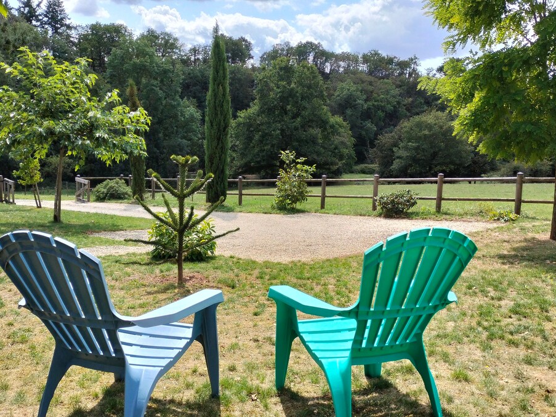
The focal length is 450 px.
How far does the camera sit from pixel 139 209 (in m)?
16.3

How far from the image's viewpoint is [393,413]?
254cm

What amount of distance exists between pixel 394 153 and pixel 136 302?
44.9 meters

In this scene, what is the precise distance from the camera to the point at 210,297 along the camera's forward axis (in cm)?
248

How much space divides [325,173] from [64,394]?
37398 mm

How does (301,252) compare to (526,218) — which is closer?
(301,252)

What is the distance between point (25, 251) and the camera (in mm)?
1998

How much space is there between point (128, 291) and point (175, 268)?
1.07 meters

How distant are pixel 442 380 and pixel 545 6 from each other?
753cm

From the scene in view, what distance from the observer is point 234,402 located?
8.53ft

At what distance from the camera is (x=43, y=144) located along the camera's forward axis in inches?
402

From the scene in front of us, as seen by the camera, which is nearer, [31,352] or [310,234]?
[31,352]

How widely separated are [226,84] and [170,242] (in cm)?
1234

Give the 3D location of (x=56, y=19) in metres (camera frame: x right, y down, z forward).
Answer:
(-24.37, -20.79, 49.31)

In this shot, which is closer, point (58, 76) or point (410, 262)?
point (410, 262)

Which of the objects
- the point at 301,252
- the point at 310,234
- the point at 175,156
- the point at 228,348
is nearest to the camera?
the point at 228,348

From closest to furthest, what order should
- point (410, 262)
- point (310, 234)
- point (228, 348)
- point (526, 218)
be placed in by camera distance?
1. point (410, 262)
2. point (228, 348)
3. point (310, 234)
4. point (526, 218)

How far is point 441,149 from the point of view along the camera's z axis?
140 feet

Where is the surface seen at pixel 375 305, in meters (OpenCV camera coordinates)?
(0.48, 0.48, 2.26)

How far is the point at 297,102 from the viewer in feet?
127

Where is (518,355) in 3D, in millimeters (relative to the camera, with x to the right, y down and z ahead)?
(1730, 1056, 3316)

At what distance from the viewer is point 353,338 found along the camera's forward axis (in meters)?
2.35

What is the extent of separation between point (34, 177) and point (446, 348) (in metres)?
14.3
